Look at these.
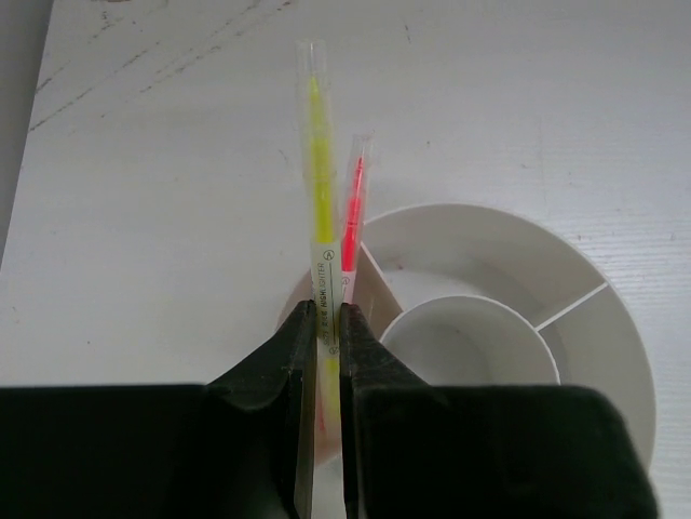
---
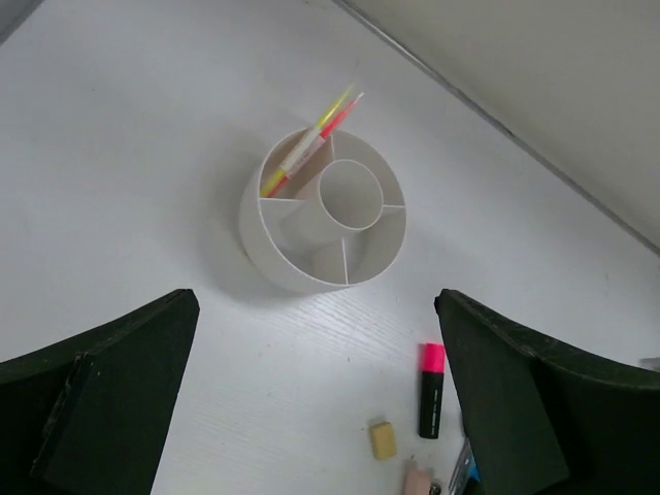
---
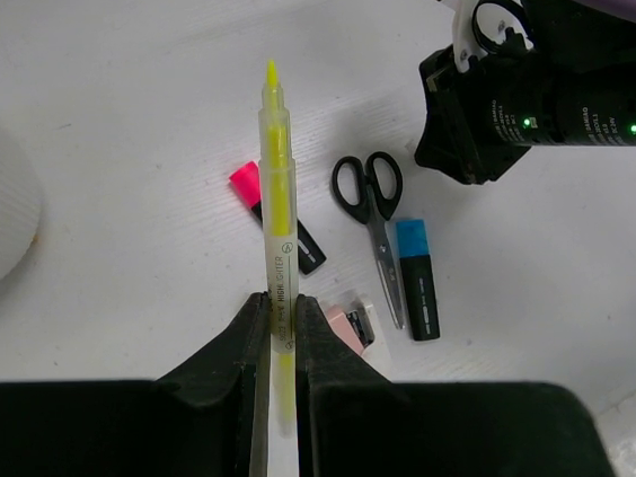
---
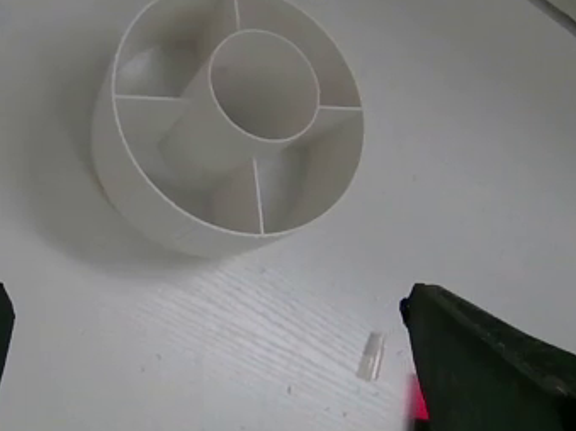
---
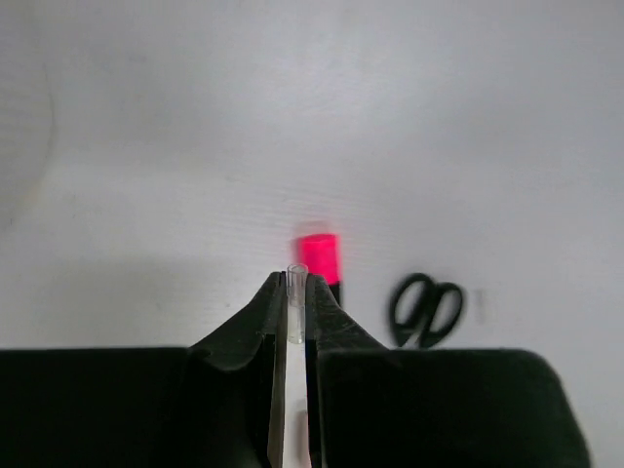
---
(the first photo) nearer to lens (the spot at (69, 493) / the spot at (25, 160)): The spot at (69, 493)
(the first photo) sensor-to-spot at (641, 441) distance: 15.7 centimetres
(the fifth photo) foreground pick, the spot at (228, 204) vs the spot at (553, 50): The spot at (228, 204)
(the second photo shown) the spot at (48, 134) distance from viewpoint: 35.1 centimetres
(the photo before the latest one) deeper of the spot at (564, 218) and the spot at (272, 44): The spot at (564, 218)
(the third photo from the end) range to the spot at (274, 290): 13.8 centimetres
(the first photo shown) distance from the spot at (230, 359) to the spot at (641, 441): 21.4 centimetres
